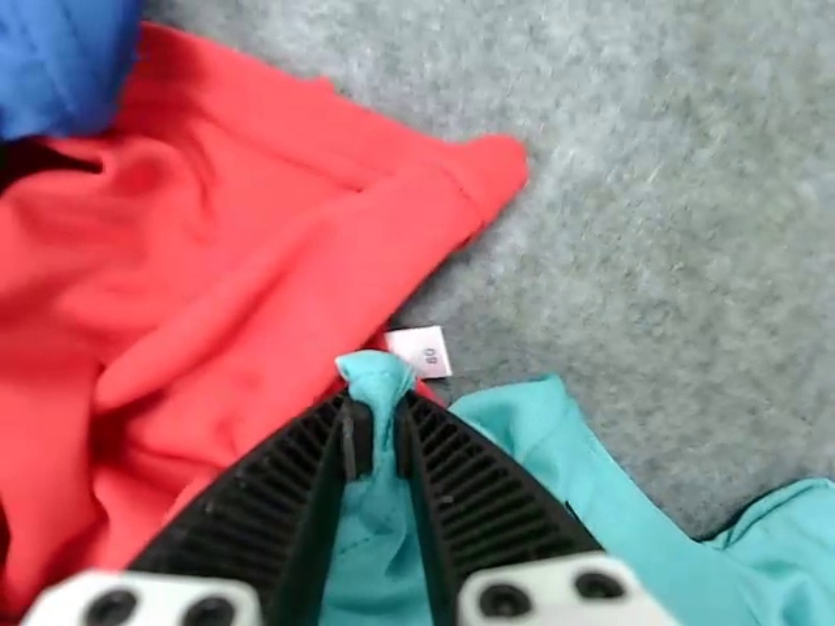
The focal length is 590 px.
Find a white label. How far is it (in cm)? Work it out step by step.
Location: (419, 351)
Edges: (414, 327), (421, 379)
Size in the image = √((421 − 414)² + (379 − 327)²) = 52 px
Physical size ≈ 1.5 cm
Distance from the camera = focal length × physical size / size in the image = 590 × 1.5 / 52 = 17.0 cm
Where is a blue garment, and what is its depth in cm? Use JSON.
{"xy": [60, 52], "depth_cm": 10.7}
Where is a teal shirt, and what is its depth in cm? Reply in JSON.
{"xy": [615, 509], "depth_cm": 15.7}
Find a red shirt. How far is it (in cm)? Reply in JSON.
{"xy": [196, 262], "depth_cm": 14.9}
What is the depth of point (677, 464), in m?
0.17
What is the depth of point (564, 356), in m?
0.17
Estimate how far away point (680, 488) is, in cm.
17.4
